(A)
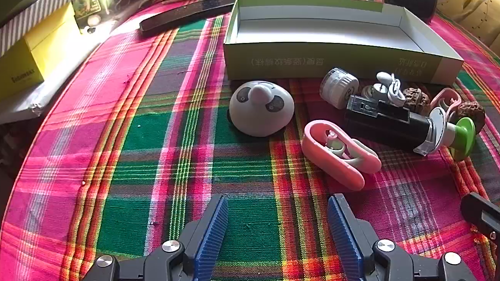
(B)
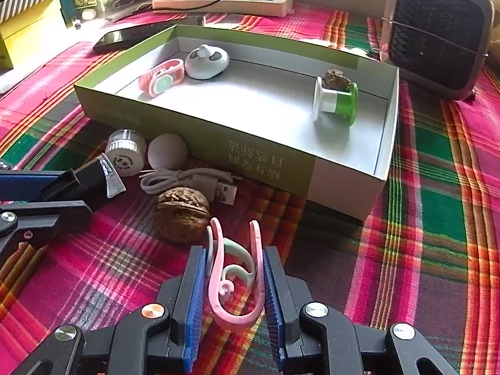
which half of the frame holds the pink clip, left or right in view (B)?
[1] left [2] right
1

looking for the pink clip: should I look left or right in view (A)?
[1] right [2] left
1

